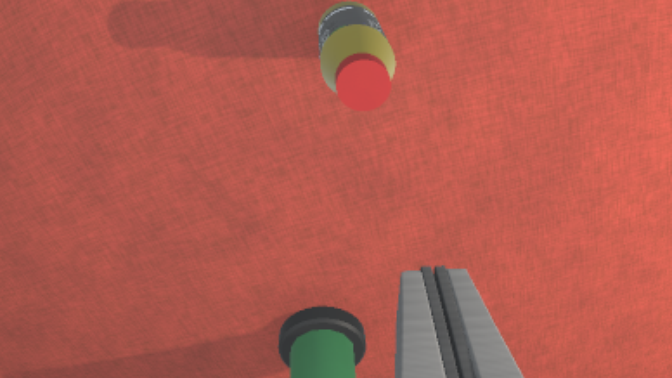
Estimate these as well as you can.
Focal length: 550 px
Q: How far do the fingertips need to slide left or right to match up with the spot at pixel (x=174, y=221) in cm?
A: left by 14.4
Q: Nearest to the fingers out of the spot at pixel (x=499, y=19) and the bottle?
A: bottle
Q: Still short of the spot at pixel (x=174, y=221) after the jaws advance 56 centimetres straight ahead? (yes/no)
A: No.
